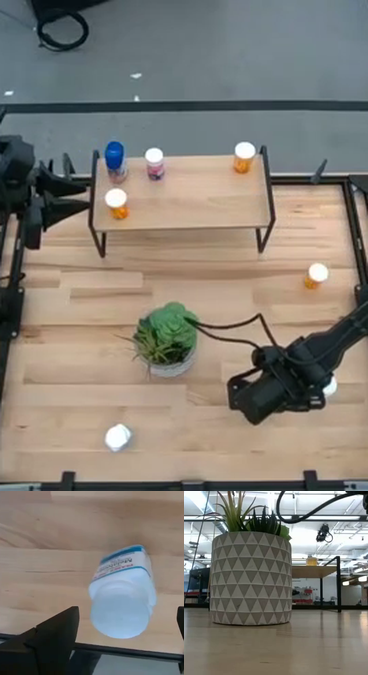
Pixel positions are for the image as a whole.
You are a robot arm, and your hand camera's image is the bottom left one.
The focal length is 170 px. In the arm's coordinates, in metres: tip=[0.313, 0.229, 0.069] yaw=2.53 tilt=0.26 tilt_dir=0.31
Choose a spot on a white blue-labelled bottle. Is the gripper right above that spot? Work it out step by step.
White blue-labelled bottle: pixel (123, 591)
Going straight down, the gripper lands at: (130, 612)
Gap right in the image ≈ -0.004 m
Gap up in the image ≈ 0.017 m
Image right, in the arm's axes = (cos(yaw), sin(yaw)) = (cos(2.53), sin(2.53)) = (-0.819, 0.574)
Image up, in the arm's axes = (-sin(yaw), cos(yaw)) = (-0.574, -0.819)
Move = gap right · image right + gap up · image up = -0.004 · (-0.819, 0.574) + 0.017 · (-0.574, -0.819) = (-0.006, -0.016) m
Target = tip + move = (0.313, 0.229) + (-0.006, -0.016) = (0.307, 0.213) m
Distance to move = √((-0.006)² + (-0.016)²) = 0.017 m
Lined up (within 0.02 m)? 0.017 < 0.02, so yes
